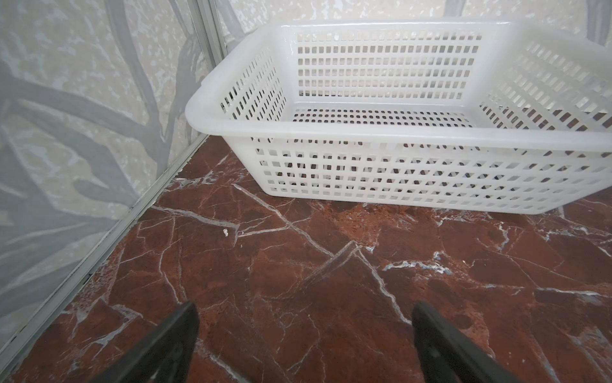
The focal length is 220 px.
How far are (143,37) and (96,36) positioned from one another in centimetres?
6.1

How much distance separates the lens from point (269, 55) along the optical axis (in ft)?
0.958

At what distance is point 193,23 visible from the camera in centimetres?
36.4

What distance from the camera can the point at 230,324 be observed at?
16.1 cm

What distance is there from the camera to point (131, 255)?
20.1 cm

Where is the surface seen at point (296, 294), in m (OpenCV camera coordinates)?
(-0.007, 0.076, 0.173)

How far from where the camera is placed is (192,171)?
271mm

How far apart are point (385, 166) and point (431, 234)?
0.089 meters

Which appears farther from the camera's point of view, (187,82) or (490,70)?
(187,82)

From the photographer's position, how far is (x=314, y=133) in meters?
0.129

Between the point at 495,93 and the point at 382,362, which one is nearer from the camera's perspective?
the point at 382,362

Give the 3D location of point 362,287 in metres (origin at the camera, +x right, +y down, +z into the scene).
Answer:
(0.046, 0.072, 0.175)

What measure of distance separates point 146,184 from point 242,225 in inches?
8.06

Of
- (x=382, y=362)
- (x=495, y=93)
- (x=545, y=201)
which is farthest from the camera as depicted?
(x=495, y=93)

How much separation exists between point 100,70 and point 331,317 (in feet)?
1.140

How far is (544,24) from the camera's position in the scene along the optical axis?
0.250 m

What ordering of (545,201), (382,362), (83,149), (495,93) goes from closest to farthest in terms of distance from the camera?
(382,362), (545,201), (83,149), (495,93)

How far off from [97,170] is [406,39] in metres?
0.428

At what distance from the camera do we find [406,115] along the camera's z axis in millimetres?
324

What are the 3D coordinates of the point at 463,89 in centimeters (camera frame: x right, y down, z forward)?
(23.2, -14.0, 31.9)

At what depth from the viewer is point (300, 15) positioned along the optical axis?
35.4 centimetres

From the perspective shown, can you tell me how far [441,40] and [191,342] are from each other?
39.8 centimetres

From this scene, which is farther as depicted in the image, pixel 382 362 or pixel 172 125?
pixel 172 125
